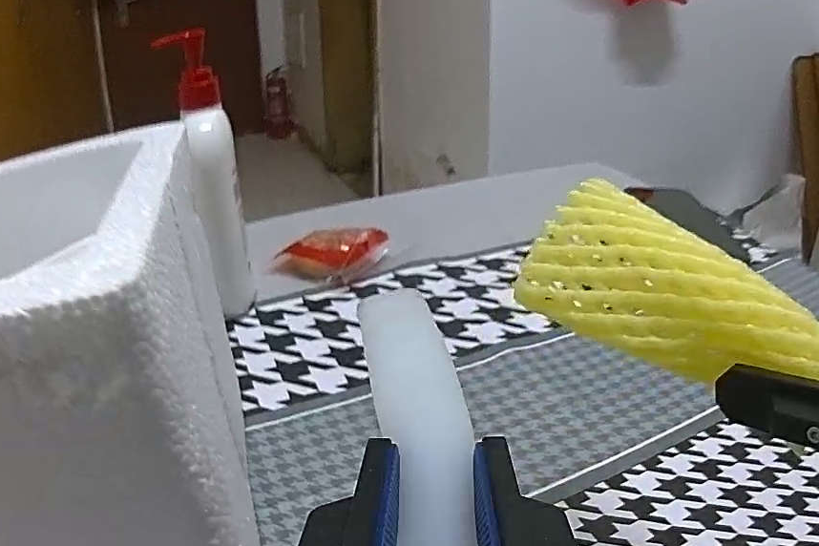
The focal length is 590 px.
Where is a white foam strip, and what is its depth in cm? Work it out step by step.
Position in the image: (416, 394)
Edge pixels: (393, 442), (474, 431)
Size in the image = sqrt((474 - 393)^2 + (442 - 431)^2) = 82 px
True size: about 1.7 cm
Depth = focal length * true size / size in the image = 590 * 1.7 / 82 = 12.2 cm
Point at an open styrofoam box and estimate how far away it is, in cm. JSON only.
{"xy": [1, 337], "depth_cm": 11.5}
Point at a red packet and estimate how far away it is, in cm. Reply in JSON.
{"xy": [335, 251], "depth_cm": 44.9}
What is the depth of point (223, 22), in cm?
325.2
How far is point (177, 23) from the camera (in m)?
3.124
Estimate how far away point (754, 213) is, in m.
1.793
